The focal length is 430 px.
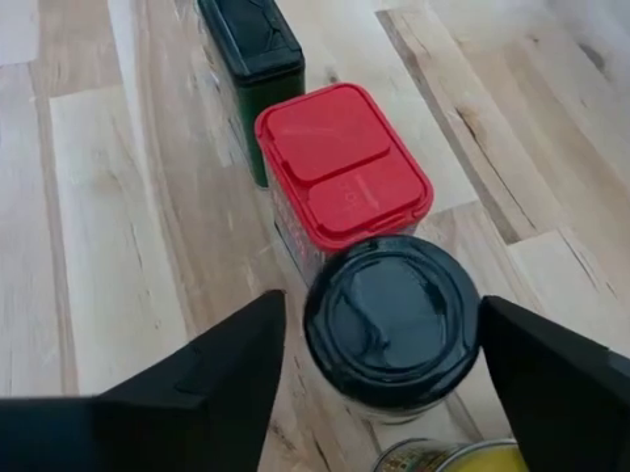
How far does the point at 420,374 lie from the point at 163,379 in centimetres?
5.7

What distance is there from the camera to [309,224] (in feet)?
0.47

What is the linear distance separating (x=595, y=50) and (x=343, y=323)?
1.025 feet

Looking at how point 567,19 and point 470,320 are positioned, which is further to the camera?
point 567,19

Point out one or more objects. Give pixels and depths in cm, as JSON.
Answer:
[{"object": "red-topped tin", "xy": [343, 165], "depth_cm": 15.1}, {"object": "black-lidded jar", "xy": [393, 321], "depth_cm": 10.1}]

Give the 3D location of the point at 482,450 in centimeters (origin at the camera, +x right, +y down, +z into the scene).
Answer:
(3.7, 4.8, 9.1)

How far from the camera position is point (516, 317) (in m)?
0.09

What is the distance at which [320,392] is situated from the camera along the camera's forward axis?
0.638 feet

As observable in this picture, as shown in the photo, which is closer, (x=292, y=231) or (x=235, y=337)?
(x=235, y=337)

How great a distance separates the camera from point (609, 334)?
0.667ft

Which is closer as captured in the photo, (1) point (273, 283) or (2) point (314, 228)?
(2) point (314, 228)

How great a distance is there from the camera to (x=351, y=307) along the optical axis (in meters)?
0.10

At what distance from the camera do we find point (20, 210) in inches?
9.31

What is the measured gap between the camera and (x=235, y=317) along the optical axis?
8.9 centimetres

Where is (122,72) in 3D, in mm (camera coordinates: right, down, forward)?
(-122, -104, 279)

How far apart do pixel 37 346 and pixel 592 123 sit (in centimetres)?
33.8

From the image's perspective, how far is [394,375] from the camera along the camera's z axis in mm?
96

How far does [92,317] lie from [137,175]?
8.2 centimetres
